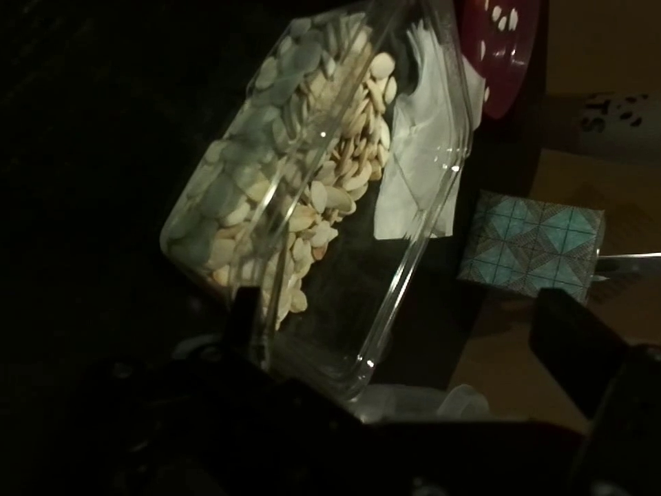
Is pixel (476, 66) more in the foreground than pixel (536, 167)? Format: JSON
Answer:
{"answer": true}
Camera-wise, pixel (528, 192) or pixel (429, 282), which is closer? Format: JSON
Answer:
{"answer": "pixel (429, 282)"}
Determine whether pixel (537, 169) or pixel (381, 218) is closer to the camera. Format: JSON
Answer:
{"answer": "pixel (381, 218)"}
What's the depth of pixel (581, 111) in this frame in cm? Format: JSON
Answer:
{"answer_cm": 59.7}
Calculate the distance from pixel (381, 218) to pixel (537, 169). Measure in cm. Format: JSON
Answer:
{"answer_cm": 54.6}
